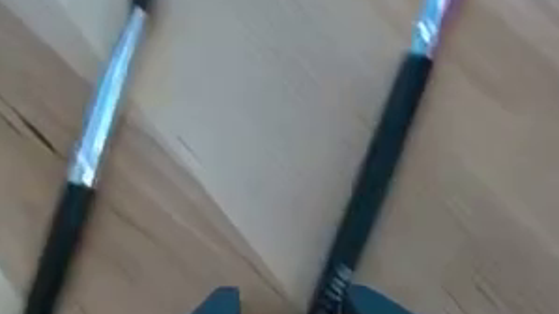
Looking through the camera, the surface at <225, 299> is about 0.095 metres away.
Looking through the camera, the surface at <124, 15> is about 0.138 metres away.
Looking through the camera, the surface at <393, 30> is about 0.133 metres away.
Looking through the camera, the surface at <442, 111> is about 0.126 metres away.
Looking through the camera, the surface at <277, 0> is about 0.136 metres away.
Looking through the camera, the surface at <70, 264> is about 0.120 metres away.
